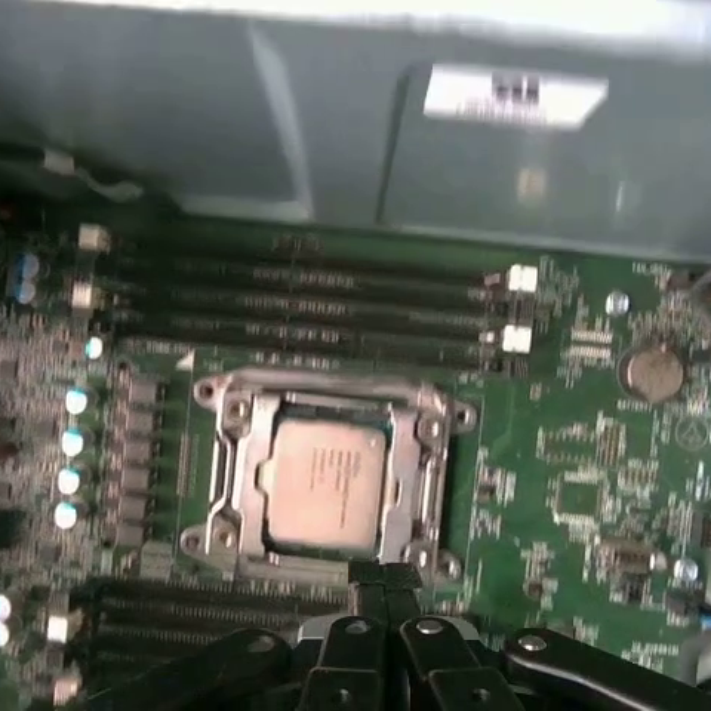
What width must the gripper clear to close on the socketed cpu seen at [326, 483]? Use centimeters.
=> 4.5 centimeters
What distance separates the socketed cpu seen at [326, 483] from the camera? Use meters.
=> 0.211 meters
